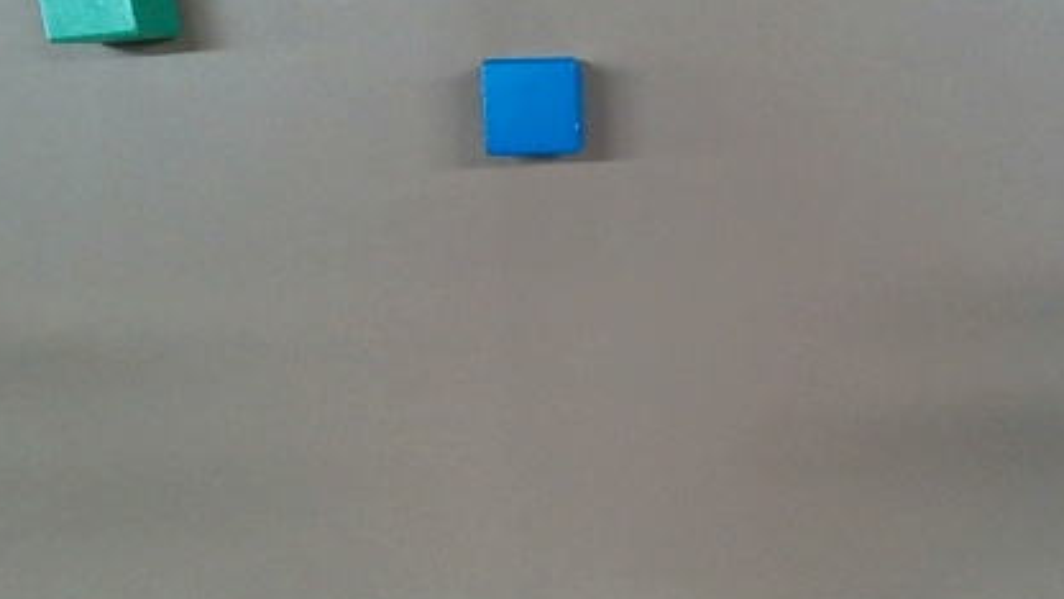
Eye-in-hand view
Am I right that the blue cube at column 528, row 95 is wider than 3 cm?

Yes.

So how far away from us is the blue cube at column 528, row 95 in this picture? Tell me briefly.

Roughly 50.9 cm from the viewpoint.

